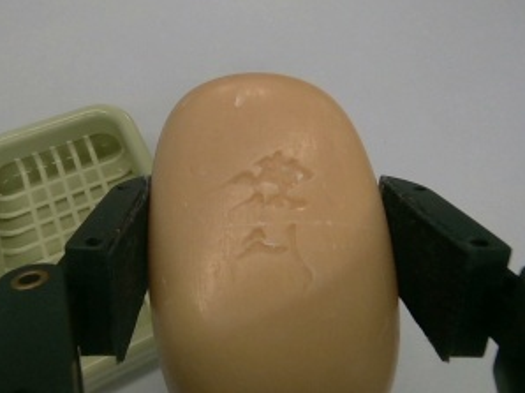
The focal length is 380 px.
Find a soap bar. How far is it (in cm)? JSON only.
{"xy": [273, 282], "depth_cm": 7.1}
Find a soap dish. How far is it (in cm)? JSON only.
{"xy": [37, 175], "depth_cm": 19.2}
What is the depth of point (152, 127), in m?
0.230
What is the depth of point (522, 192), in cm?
21.8
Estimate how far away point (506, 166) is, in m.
0.227
